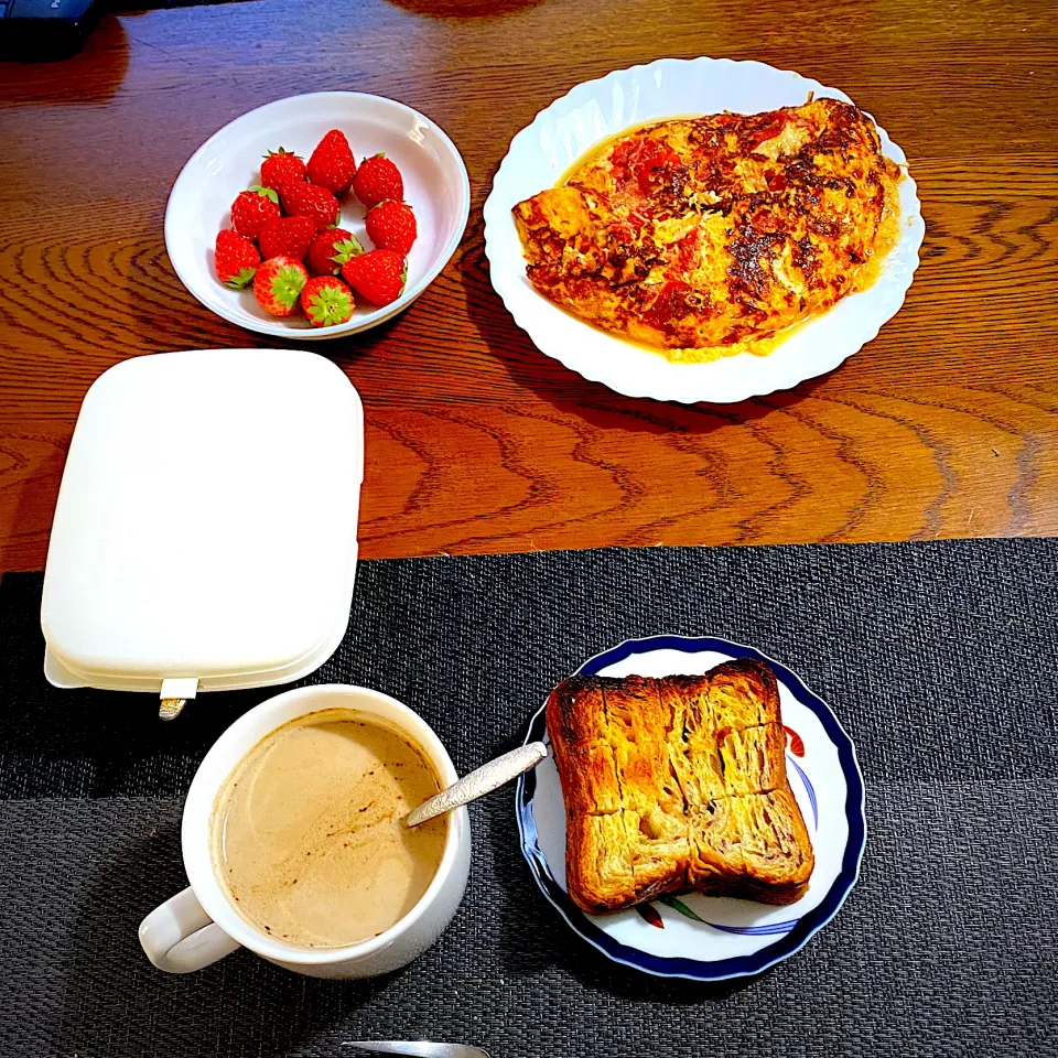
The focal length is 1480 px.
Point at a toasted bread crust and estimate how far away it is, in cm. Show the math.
Location: (677, 787)
Edge pixels: (547, 712), (813, 864)
Span in pixels = sqrt((813 - 547)^2 + (864 - 712)^2) = 306 px
Actual span: about 13.7 cm
Depth = focal length * actual span / span in pixels = 1480 * 13.7 / 306 = 66.3 cm
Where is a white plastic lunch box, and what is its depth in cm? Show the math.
Location: (206, 525)
Edge pixels: (117, 687), (299, 353)
Span in pixels = sqrt((299 - 117)^2 + (687 - 353)^2) = 380 px
Actual span: about 17.7 cm
Depth = focal length * actual span / span in pixels = 1480 * 17.7 / 380 = 68.9 cm
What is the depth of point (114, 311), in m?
0.849
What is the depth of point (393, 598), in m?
0.757
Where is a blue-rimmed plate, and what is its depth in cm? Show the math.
Location: (712, 917)
Edge pixels: (596, 947), (834, 719)
Span in pixels = sqrt((834 - 596)^2 + (947 - 719)^2) = 330 px
Actual span: about 14.9 cm
Depth = focal length * actual span / span in pixels = 1480 * 14.9 / 330 = 66.8 cm
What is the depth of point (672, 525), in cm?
76.8
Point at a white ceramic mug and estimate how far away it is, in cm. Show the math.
Location: (209, 905)
Edge pixels: (147, 954), (451, 759)
Span in pixels = sqrt((451 - 147)^2 + (954 - 759)^2) = 361 px
Actual span: about 15.1 cm
Depth = focal length * actual span / span in pixels = 1480 * 15.1 / 361 = 61.9 cm
